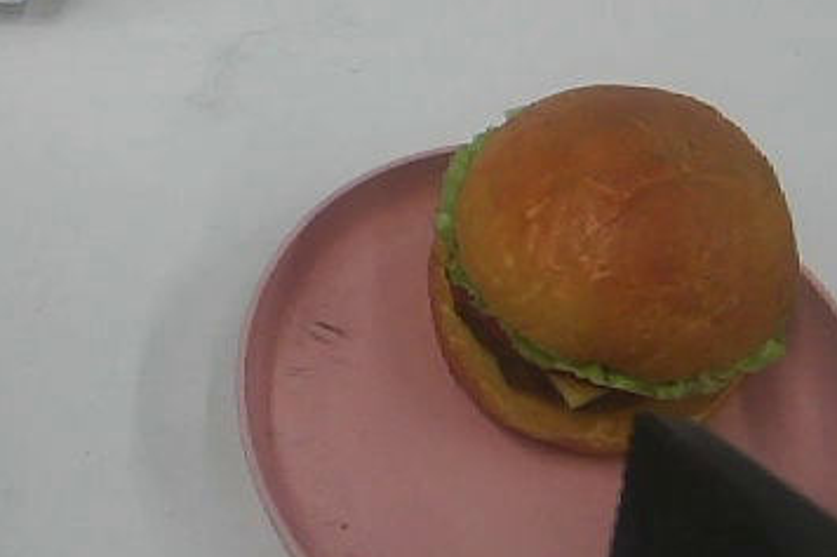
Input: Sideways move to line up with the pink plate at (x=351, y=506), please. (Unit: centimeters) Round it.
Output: 3 centimeters to the right.
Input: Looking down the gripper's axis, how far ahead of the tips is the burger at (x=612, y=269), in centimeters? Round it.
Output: About 18 centimeters along the axis.
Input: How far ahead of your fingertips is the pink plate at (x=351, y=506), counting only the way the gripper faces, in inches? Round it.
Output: Close to 8 inches.
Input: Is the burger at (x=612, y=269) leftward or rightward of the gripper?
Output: Right for the burger at (x=612, y=269).
